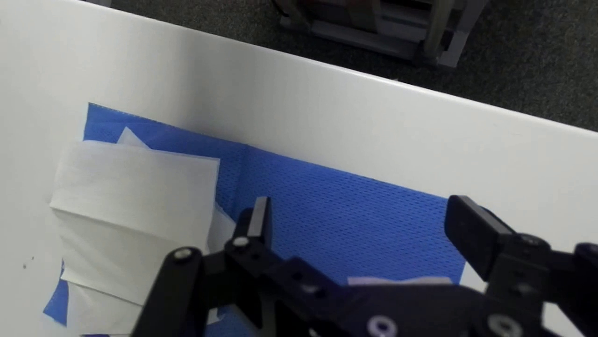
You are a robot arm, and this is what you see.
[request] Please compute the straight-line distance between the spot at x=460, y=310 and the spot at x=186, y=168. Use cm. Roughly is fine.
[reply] 23 cm
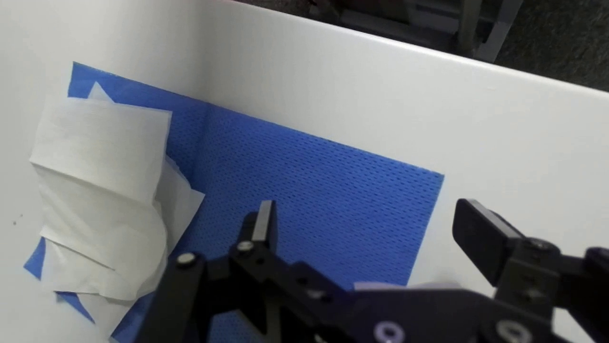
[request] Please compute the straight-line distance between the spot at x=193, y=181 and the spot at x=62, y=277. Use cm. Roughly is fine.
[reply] 20 cm
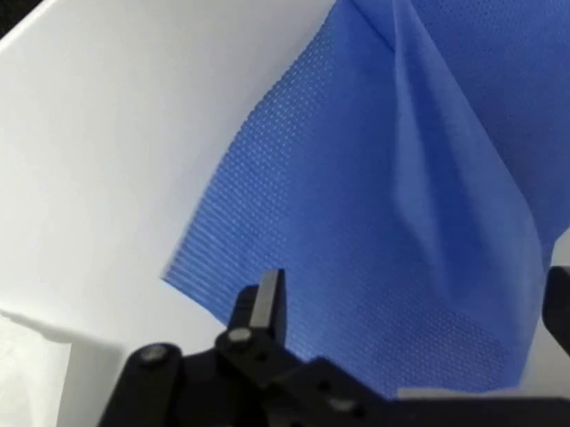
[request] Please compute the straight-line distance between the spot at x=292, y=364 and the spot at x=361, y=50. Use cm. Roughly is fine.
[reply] 22 cm
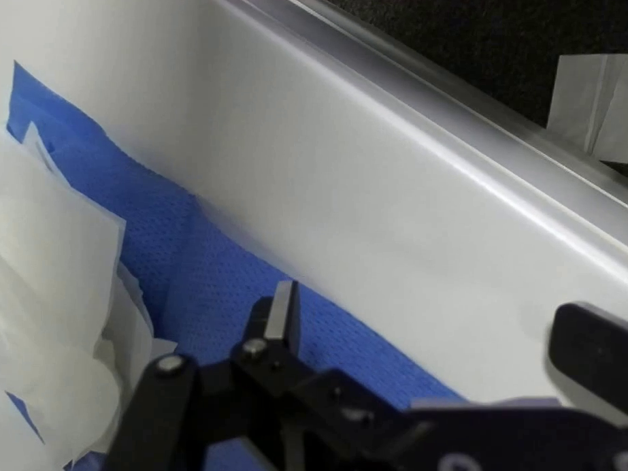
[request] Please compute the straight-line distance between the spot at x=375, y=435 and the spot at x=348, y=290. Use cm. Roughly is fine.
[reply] 11 cm
